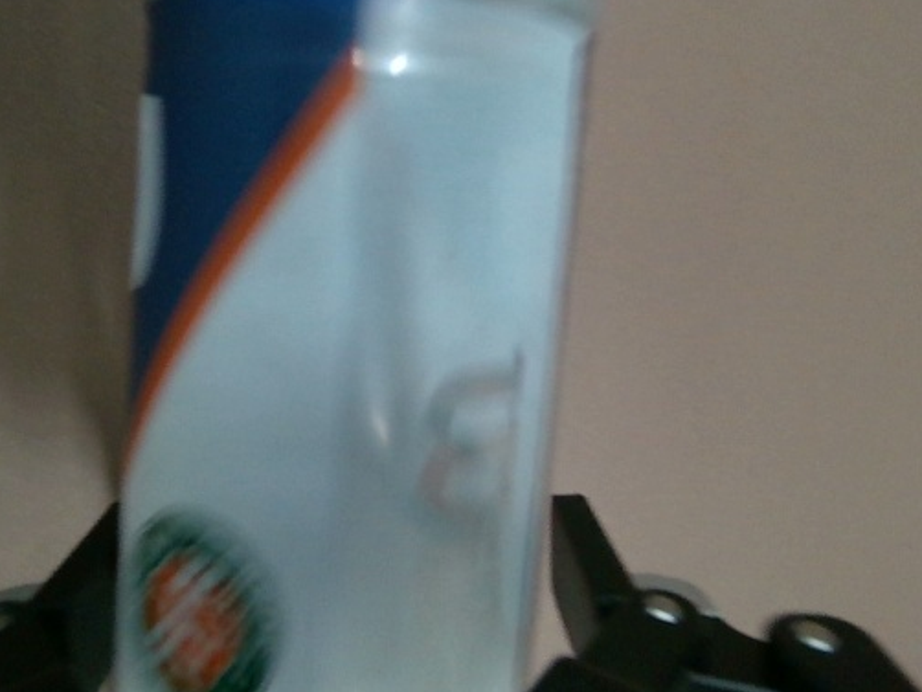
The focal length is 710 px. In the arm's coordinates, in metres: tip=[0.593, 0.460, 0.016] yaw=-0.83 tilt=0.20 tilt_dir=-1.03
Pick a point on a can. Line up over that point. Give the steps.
Can: pixel (359, 311)
Where the gripper would land: (352, 516)
Gap right in the picture ≈ -0.005 m
Gap up in the picture ≈ 0.060 m
Picture right, in the arm's axes = (cos(yaw), sin(yaw)) = (cos(-0.83), sin(-0.83)) = (0.675, -0.738)
Picture up, in the arm's axes = (-sin(yaw), cos(yaw)) = (0.738, 0.675)
Move = gap right * picture right + gap up * picture up = -0.005 * (0.675, -0.738) + 0.060 * (0.738, 0.675) = (0.041, 0.044) m
Goal = tip + move = (0.593, 0.460) + (0.041, 0.044) = (0.634, 0.504) m
Distance to move = sqrt(0.041^2 + 0.044^2) = 0.060 m
Lined up before moving (within 0.02 m)? 0.060 >= 0.02, so no
